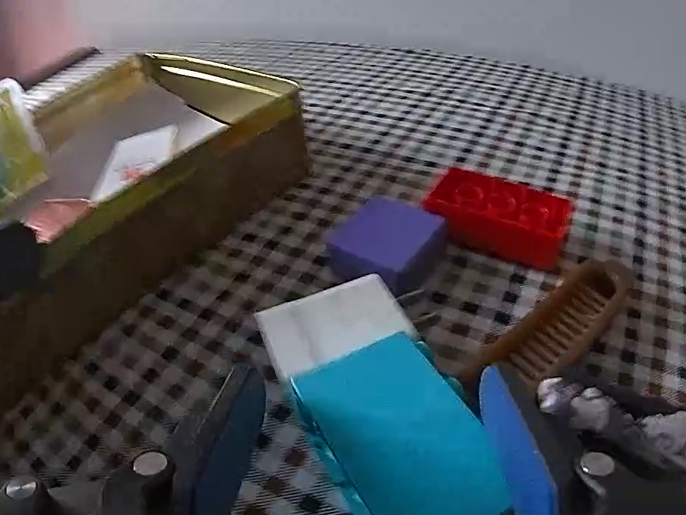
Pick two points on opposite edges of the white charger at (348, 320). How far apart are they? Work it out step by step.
Real span ~ 4.7 cm
Edges: (266, 349), (398, 303)
Apparent span = sqrt((398 - 266)**2 + (349 - 303)**2) = 140 px
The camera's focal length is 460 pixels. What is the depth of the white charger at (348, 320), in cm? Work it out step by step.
Distance from the camera = focal length * real span / apparent span = 460 * 4.7 / 140 = 15.4 cm
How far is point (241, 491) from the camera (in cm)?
12.9
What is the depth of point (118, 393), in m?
0.156
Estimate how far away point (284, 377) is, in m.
0.139
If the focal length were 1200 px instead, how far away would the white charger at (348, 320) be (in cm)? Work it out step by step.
Distance from the camera = focal length * real span / apparent span = 1200 * 4.7 / 140 = 40.3 cm
